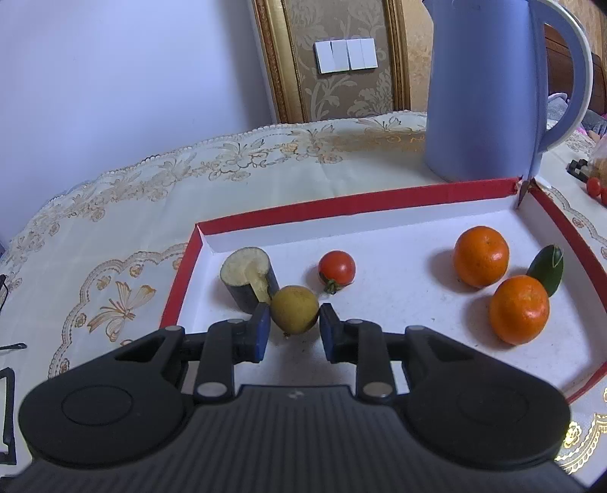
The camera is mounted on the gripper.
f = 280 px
Prompt: Estimate the distance between the camera and the spot at pixel <245, 124>. No need to be exact. Use a full sentence.
Response: The spot at pixel <245, 124> has a depth from the camera of 78 cm.

Prompt: Is the spot at pixel <285, 220> less than 37 cm away from where the picture was taken?
Response: yes

Prompt: Is the spot at pixel <223, 331> less than 14 cm out from the lens?
Response: yes

